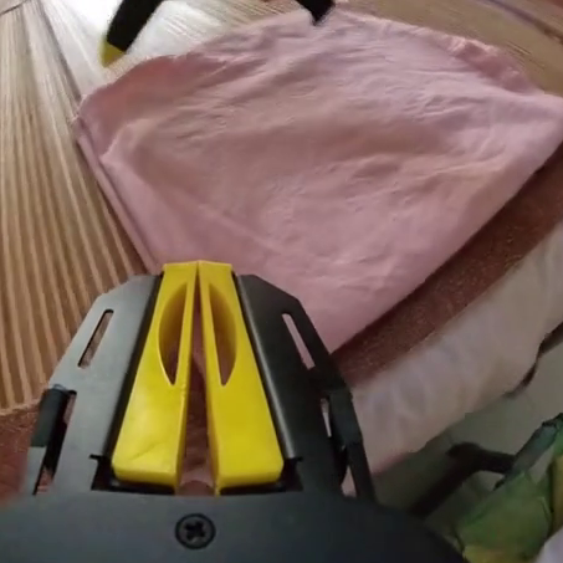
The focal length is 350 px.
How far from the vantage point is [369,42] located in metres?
0.40

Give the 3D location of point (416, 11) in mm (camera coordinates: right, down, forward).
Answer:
(272, -466, 508)

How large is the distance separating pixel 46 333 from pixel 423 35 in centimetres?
57.9

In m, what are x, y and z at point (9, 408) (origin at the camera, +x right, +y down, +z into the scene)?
(-0.202, 0.102, 0.204)

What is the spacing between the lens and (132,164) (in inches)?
11.47

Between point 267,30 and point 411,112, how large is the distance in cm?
22.7

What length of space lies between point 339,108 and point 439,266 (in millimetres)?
182

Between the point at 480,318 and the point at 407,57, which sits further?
the point at 407,57

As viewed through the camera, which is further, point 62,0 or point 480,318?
point 62,0

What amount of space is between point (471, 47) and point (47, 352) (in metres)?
0.59

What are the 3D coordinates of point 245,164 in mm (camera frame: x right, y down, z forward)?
(-29, -101, 294)

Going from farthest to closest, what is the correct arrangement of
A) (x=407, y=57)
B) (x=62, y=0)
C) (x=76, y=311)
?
(x=62, y=0), (x=407, y=57), (x=76, y=311)

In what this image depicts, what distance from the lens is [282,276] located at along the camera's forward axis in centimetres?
25.2

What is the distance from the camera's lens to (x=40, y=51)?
50.6 centimetres

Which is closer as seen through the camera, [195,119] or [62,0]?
[195,119]

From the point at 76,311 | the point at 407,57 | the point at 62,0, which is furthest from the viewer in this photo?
the point at 62,0

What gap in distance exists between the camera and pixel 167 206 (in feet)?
0.89

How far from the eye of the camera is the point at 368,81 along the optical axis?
0.35 m

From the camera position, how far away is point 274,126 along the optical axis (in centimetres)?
31.5

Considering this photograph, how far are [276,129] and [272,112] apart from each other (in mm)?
26

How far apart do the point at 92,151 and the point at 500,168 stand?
0.40 meters

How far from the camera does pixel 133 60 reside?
1.435ft

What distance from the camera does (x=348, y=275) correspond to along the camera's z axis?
254 mm
